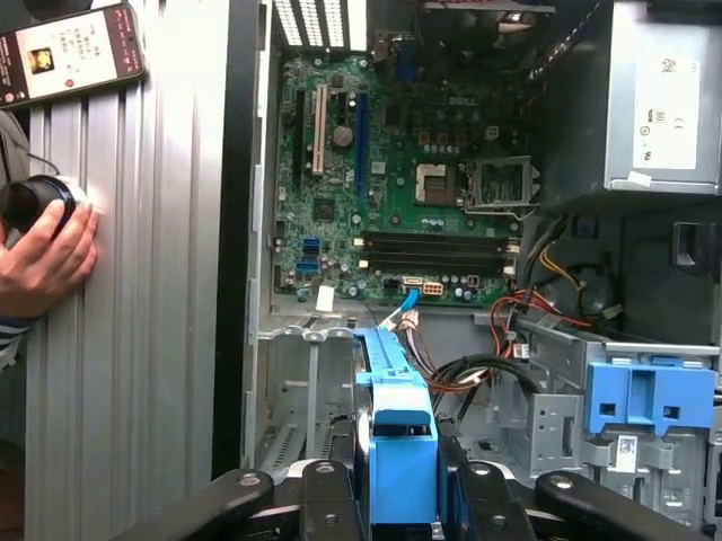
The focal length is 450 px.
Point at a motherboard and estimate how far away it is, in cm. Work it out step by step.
Location: (404, 179)
Edges: (277, 175), (532, 189)
Size in pixels = √((532 − 277)² + (189 − 175)²) = 255 px
Actual size ≈ 24.6 cm
Depth = focal length × actual size / size in pixels = 450 × 24.6 / 255 = 43.4 cm
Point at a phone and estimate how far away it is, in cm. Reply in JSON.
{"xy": [88, 50], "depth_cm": 45.0}
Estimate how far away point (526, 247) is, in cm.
45.1
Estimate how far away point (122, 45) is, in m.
0.449
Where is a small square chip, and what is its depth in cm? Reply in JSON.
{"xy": [324, 207], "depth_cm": 44.2}
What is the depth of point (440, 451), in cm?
13.3
